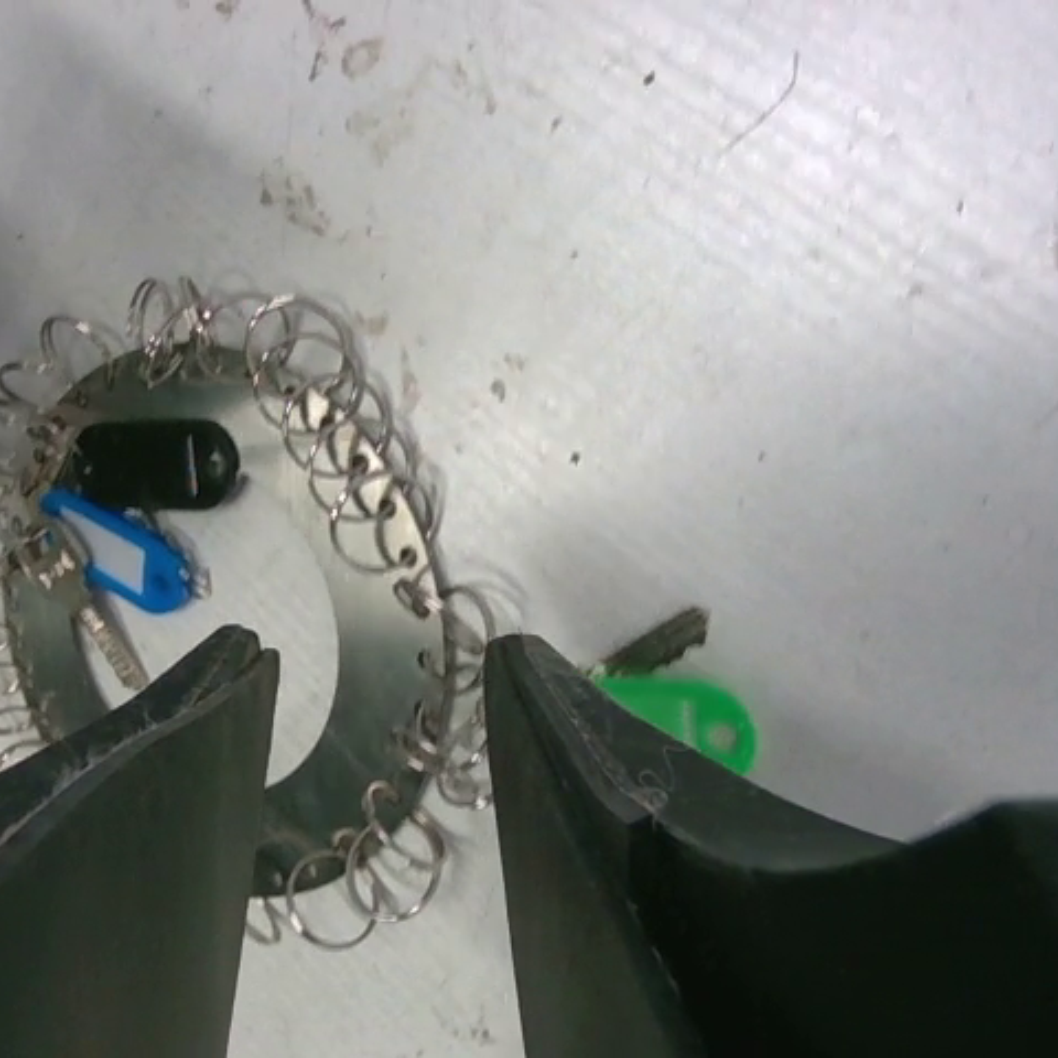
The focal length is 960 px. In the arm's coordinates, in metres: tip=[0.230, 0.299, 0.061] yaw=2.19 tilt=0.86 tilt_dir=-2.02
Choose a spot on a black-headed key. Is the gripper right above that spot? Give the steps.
Black-headed key: pixel (150, 463)
Spot straight below the gripper: (513, 581)
Error right in the image ≈ -0.093 m
Error up in the image ≈ 0.021 m
Image right, in the arm's axes = (cos(yaw), sin(yaw)) = (cos(2.19), sin(2.19)) = (-0.580, 0.814)
Image up, in the arm's axes = (-sin(yaw), cos(yaw)) = (-0.814, -0.580)
Move = error right * image right + error up * image up = -0.093 * (-0.580, 0.814) + 0.021 * (-0.814, -0.580) = (0.037, -0.088) m
Goal = tip + move = (0.230, 0.299) + (0.037, -0.088) = (0.267, 0.211) m
Distance to move = sqrt(0.037^2 + (-0.088)^2) = 0.095 m
Lined up (within 0.02 m)? 0.095 >= 0.02, so no
